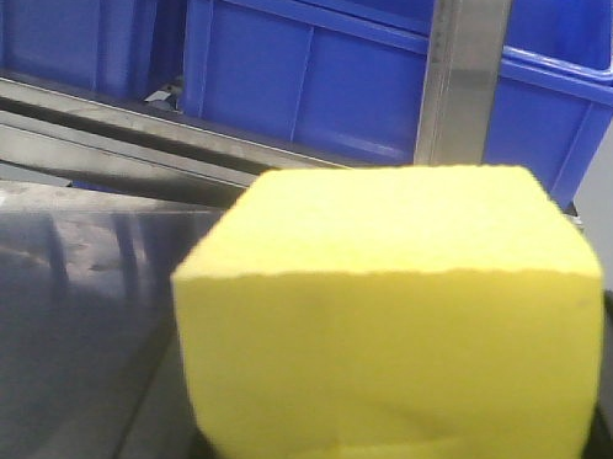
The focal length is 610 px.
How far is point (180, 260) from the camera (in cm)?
49.6
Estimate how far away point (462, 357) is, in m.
0.077
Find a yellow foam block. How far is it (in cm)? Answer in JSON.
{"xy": [395, 324], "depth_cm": 7.5}
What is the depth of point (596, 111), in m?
0.615
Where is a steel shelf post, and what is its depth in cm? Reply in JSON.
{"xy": [474, 16], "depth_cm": 50.7}
